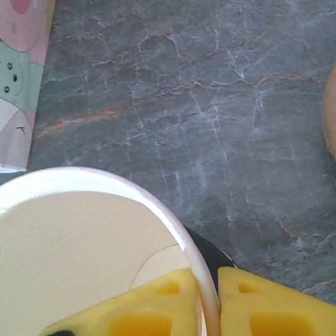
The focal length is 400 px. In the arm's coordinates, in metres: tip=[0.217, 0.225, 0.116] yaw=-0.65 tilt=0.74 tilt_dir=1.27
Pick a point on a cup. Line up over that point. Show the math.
Cup: at (34, 272)
Where the gripper would land: (274, 258)
Gap right in the image ≈ -0.061 m
Gap up in the image ≈ 0.000 m
Image right, in the arm's axes = (cos(yaw), sin(yaw)) = (cos(-0.65), sin(-0.65)) = (0.796, -0.605)
Image up, in the arm's axes = (-sin(yaw), cos(yaw)) = (0.605, 0.796)
Move = gap right × image right + gap up × image up = -0.061 × (0.796, -0.605) + 0.000 × (0.605, 0.796) = (-0.049, 0.037) m
Target = tip + move = (0.217, 0.225) + (-0.049, 0.037) = (0.168, 0.262) m
Distance to move = √((-0.049)² + 0.037²) = 0.061 m
Already lined up (within 0.02 m)? 0.061 ≥ 0.02, so no
